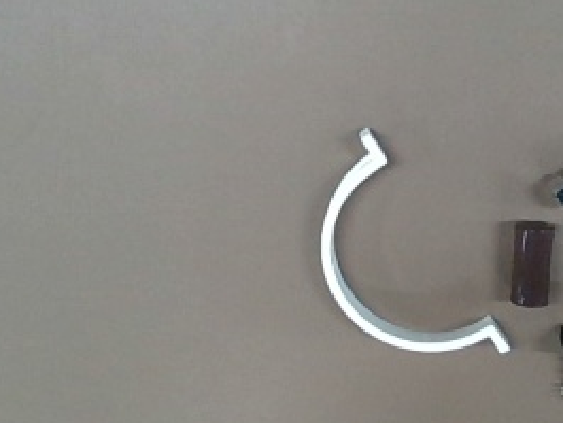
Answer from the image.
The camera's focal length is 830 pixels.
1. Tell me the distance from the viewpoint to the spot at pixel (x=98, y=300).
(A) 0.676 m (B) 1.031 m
(A) 0.676 m
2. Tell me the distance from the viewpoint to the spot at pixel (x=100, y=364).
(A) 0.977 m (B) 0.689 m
(B) 0.689 m
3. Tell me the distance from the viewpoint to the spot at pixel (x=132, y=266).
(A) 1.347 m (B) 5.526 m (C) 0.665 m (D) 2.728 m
(C) 0.665 m
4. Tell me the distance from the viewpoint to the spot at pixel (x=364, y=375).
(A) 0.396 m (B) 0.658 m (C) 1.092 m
(B) 0.658 m
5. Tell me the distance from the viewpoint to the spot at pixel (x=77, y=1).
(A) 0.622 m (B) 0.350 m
(A) 0.622 m
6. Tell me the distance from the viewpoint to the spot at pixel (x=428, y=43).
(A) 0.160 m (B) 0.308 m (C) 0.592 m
(C) 0.592 m
